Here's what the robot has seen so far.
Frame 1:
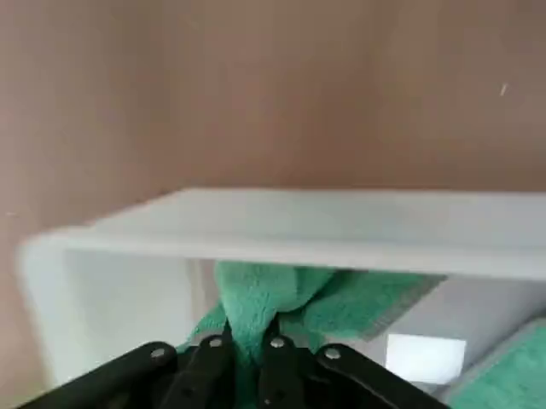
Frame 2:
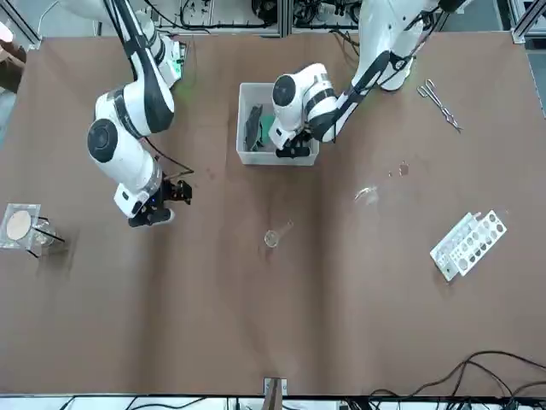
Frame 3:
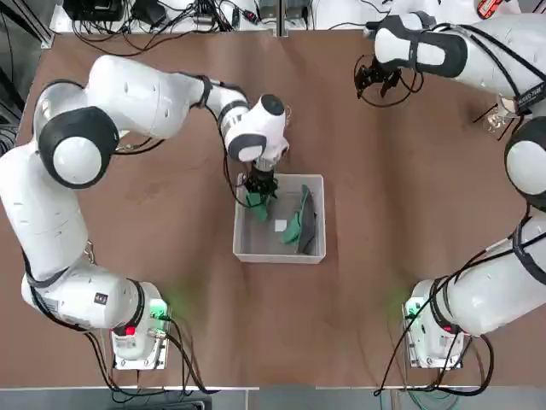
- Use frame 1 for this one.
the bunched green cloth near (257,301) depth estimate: 0.126 m
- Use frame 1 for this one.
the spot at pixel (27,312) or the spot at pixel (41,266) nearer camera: the spot at pixel (41,266)
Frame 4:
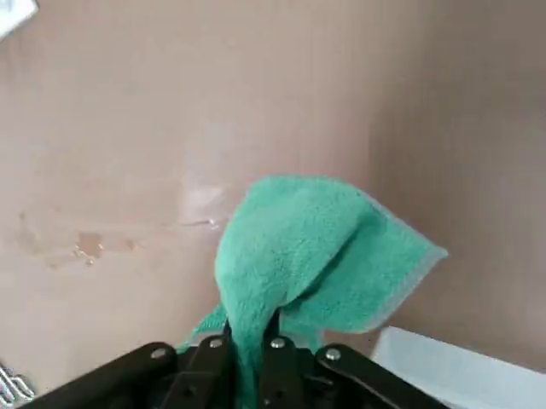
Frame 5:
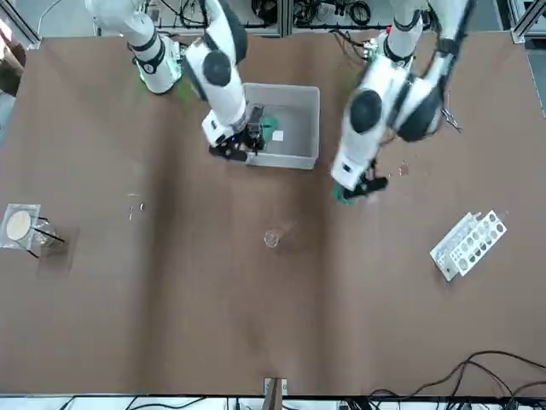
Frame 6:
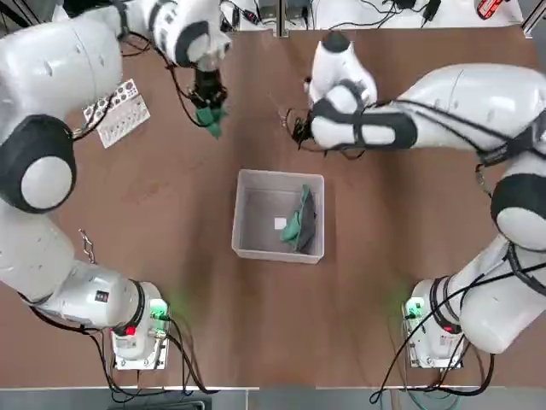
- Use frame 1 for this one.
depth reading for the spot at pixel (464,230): 0.160 m
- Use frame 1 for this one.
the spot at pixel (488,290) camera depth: 0.190 m
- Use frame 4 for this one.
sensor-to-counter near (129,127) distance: 0.366 m
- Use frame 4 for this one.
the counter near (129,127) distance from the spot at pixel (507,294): 0.436 m
